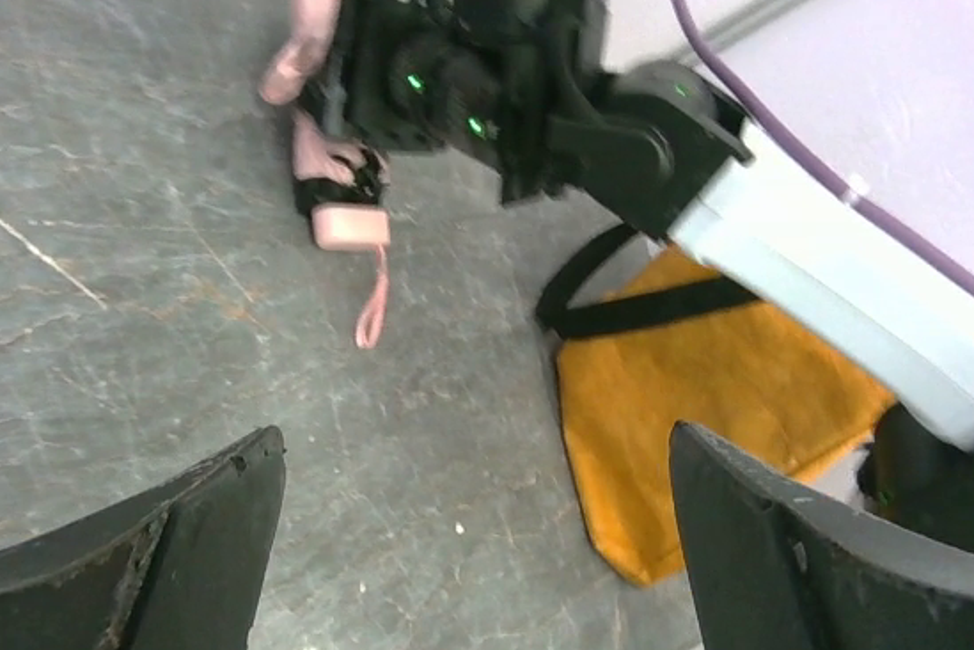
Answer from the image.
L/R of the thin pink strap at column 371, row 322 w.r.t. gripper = left
